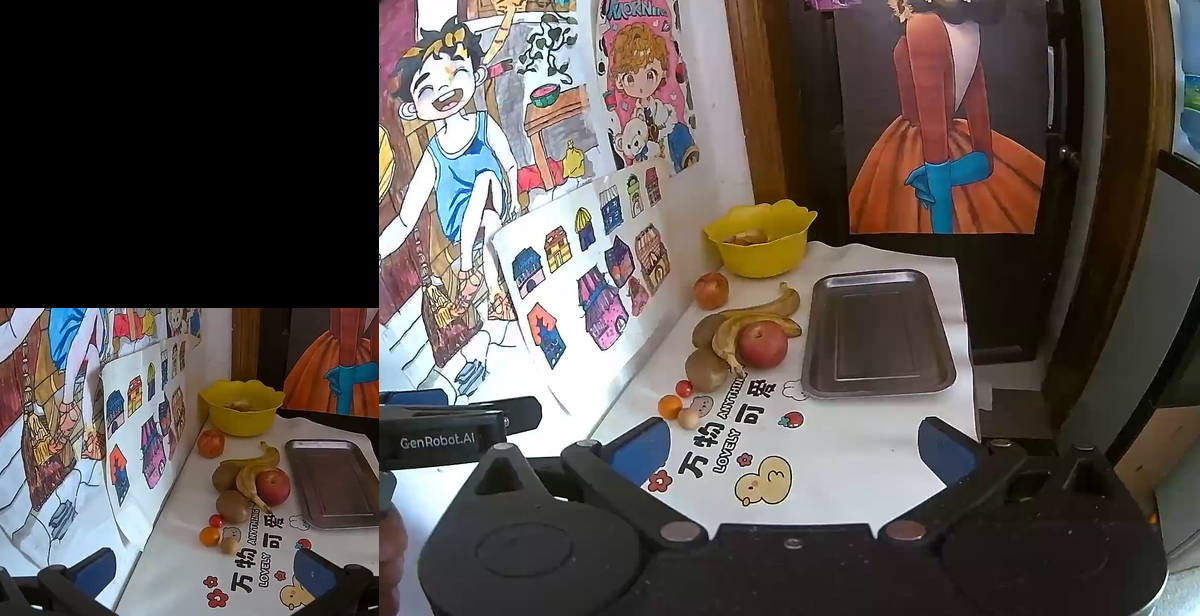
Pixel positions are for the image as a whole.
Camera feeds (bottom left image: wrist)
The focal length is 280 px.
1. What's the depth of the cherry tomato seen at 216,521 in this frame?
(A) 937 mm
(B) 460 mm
B
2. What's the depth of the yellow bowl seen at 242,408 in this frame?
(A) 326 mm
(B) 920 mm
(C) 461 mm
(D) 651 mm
D
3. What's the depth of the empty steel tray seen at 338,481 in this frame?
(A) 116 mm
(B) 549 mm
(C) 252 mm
B
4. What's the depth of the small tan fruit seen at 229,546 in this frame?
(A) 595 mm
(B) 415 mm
B
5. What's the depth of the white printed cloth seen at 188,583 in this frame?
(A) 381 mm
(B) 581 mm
A
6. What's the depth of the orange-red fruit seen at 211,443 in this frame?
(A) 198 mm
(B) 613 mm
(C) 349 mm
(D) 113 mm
B
